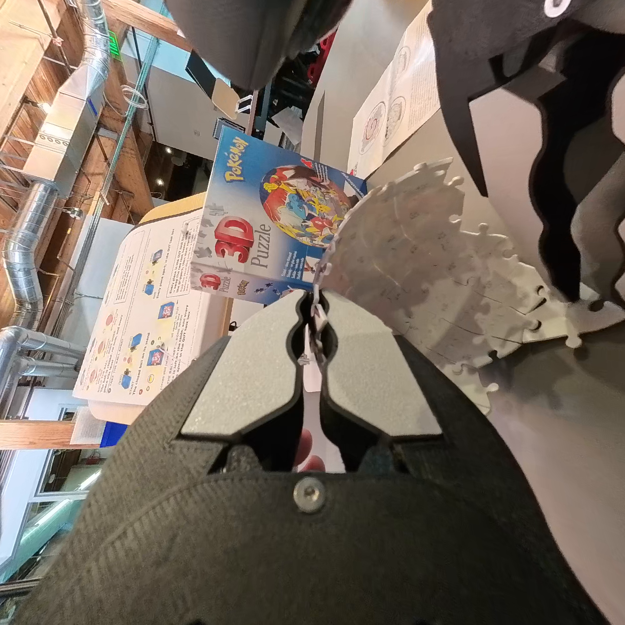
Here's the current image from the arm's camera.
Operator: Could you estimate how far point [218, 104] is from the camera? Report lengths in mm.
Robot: about 2297 mm
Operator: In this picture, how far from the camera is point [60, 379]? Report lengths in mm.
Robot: about 3377 mm
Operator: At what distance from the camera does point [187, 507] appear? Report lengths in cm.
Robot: about 4.7 cm
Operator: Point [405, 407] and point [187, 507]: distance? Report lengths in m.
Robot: about 0.053 m
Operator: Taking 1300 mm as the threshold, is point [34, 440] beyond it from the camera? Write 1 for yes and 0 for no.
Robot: 1
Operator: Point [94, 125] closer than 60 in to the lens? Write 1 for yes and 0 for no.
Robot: 0
